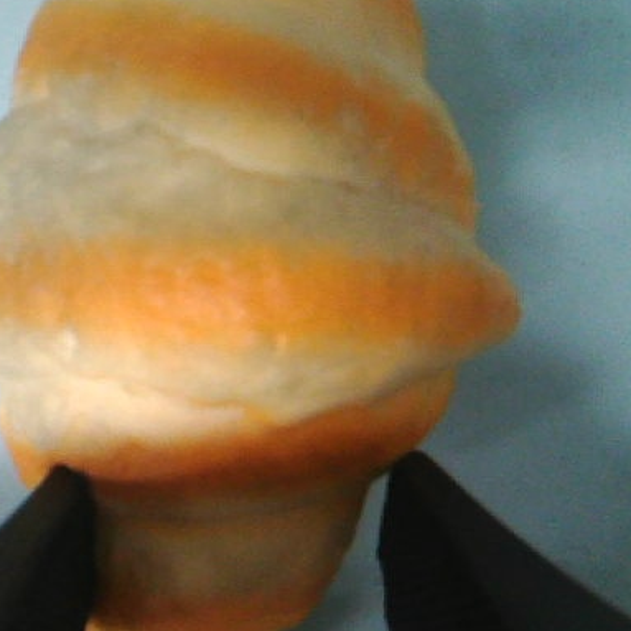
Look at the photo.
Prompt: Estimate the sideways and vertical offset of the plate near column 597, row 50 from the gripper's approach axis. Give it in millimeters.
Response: The gripper should go 63 mm right and 62 mm up.

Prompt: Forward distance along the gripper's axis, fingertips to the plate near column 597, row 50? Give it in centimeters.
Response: Roughly 5.1 cm ahead of the tips.

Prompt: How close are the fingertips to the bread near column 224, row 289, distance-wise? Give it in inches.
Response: Estimated at 1.7 in.

